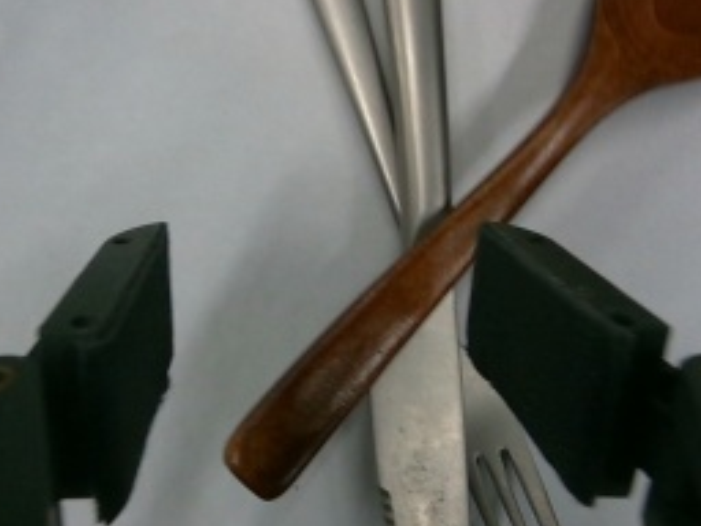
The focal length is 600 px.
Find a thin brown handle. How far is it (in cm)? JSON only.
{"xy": [288, 426], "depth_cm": 12.0}
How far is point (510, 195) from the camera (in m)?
0.132
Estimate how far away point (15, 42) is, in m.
0.144
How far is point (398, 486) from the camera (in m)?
0.128
